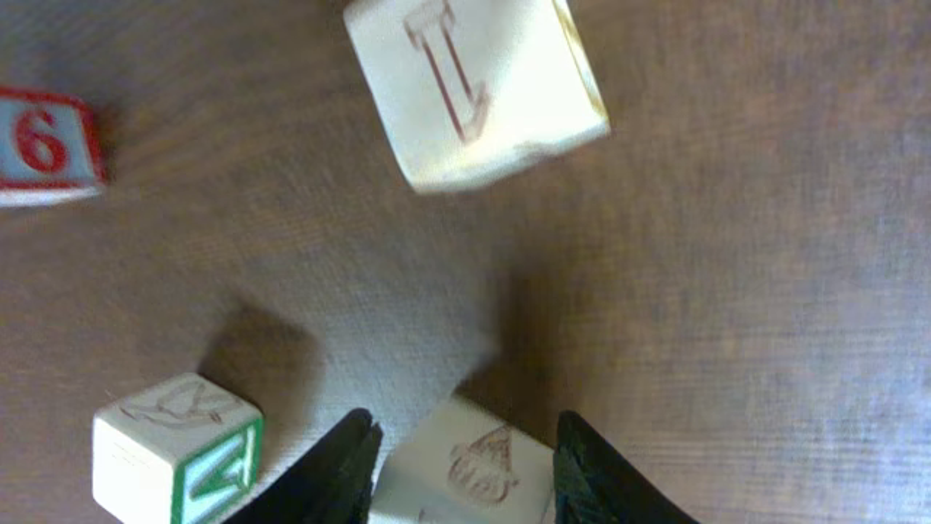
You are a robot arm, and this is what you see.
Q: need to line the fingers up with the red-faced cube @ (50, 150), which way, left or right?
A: Left
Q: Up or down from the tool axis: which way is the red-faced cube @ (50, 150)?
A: Up
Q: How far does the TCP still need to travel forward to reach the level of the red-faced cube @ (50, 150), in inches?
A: 2.6 in
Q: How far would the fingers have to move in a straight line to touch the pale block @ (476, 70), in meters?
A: 0.068 m
